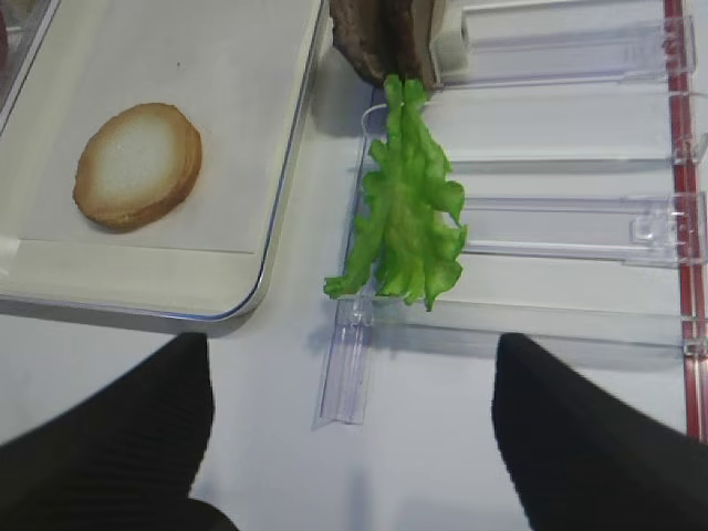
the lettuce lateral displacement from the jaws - right: 2.5cm
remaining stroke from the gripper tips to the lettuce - 14.0cm
